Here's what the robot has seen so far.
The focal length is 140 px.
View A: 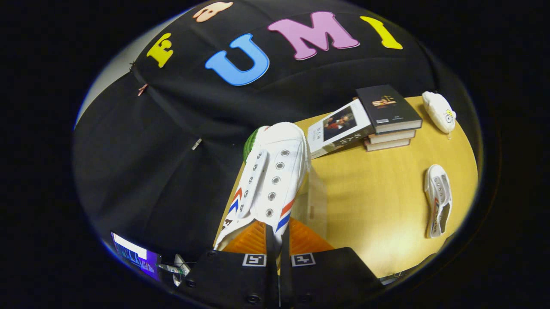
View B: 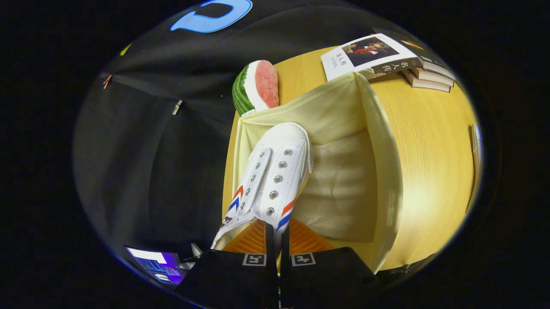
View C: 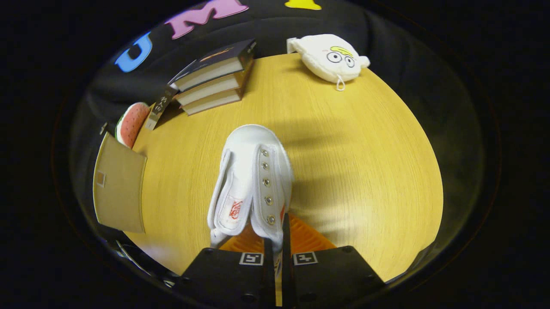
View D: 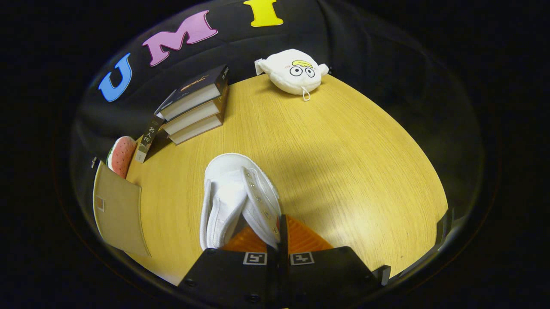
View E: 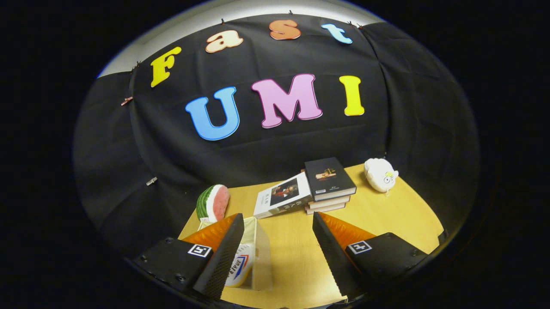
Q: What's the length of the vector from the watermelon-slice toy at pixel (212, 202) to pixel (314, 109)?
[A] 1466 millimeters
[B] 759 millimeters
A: [B]
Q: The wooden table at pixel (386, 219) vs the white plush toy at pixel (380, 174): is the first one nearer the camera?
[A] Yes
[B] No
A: [A]
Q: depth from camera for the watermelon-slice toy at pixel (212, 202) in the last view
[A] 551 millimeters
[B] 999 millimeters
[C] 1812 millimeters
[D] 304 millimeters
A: [A]
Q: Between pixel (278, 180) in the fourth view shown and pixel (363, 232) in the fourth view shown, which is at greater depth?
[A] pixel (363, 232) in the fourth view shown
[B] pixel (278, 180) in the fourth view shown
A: [B]
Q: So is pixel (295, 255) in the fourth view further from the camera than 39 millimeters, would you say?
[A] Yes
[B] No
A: [A]
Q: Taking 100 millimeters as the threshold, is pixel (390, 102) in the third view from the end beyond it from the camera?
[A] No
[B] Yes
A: [B]
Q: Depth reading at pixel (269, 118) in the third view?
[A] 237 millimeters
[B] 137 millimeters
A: [A]
